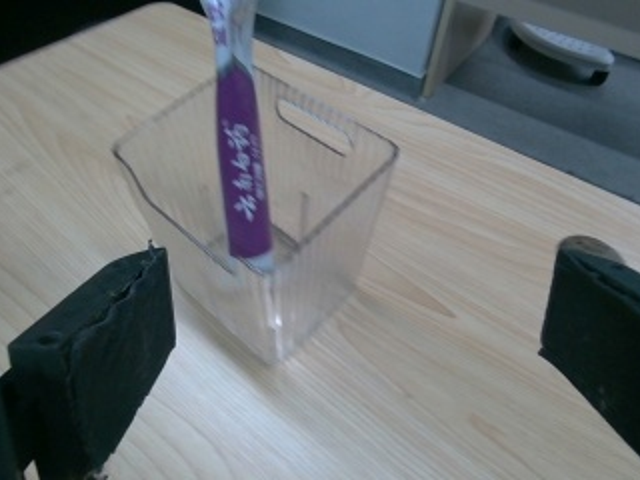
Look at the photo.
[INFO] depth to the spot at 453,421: 23.7 centimetres
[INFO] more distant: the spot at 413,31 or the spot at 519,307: the spot at 413,31
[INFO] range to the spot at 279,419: 23.3 centimetres
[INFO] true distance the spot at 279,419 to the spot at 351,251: 9.8 centimetres
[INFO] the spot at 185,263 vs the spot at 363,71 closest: the spot at 185,263
